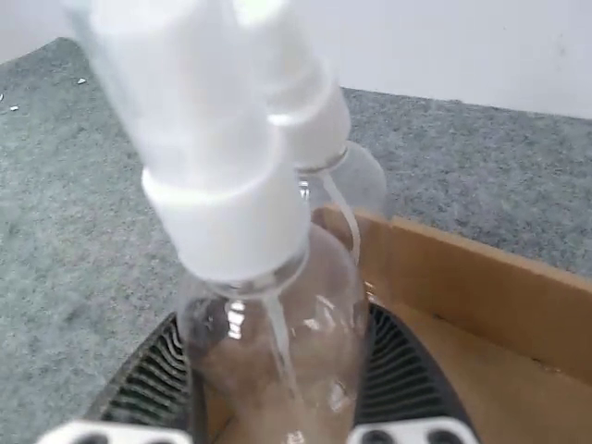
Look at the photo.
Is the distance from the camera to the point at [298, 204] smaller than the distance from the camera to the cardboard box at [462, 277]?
yep
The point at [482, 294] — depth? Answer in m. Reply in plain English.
0.162 m.
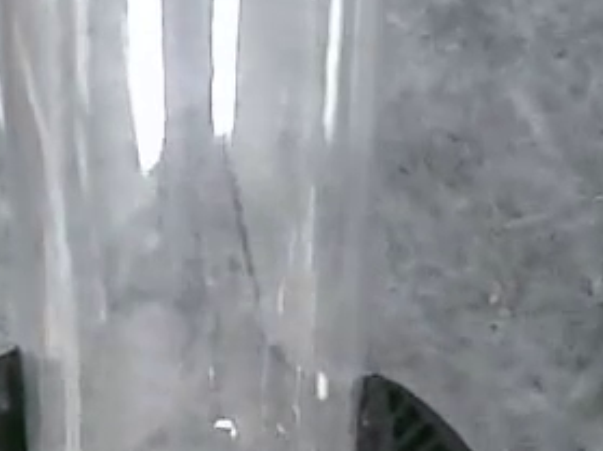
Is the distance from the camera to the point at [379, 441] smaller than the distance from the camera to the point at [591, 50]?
yep
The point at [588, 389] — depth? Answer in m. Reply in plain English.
0.172 m.
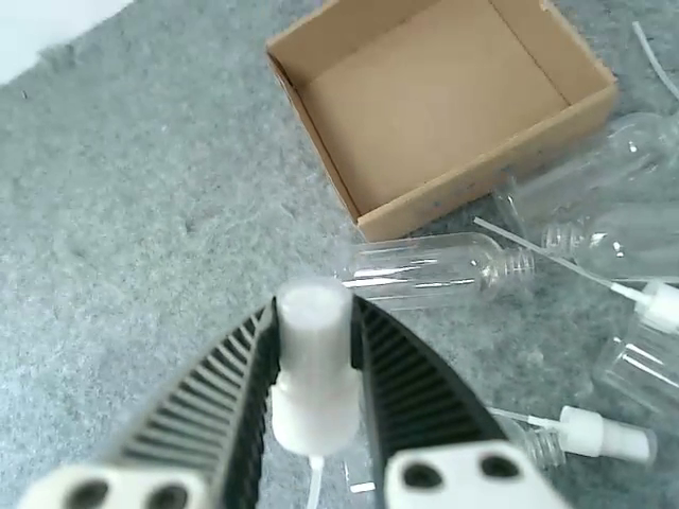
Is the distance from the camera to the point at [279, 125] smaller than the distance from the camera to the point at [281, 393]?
nope
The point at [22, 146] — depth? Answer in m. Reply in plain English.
0.518 m.
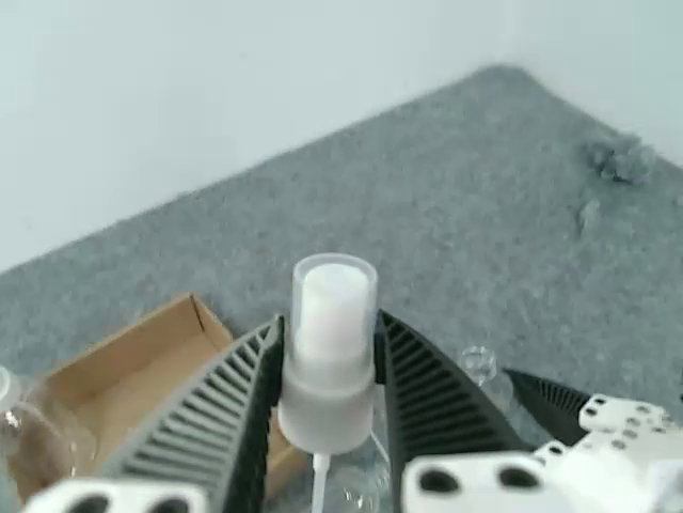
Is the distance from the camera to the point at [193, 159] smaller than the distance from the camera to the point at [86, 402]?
nope
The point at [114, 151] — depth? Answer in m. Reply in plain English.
0.495 m.
